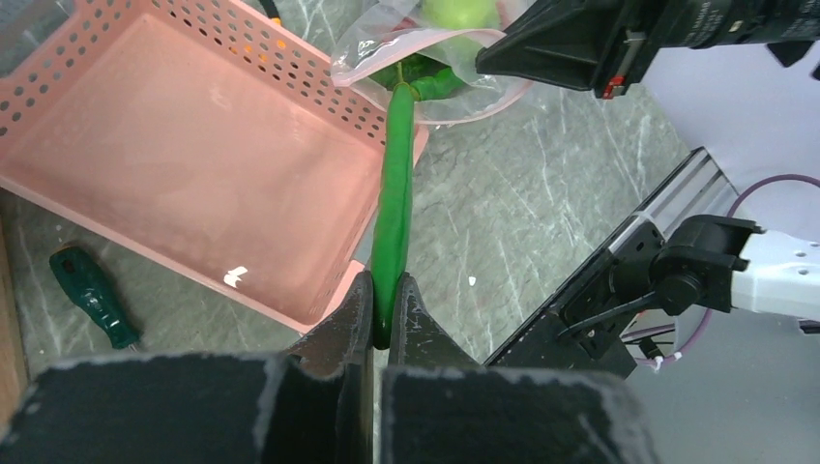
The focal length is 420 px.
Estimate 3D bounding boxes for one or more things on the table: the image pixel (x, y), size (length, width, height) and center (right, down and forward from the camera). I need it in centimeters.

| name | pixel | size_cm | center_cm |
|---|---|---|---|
| green screwdriver | [83, 281] | [8.9, 2.7, 2.7] | [-23.7, 5.3, 31.6] |

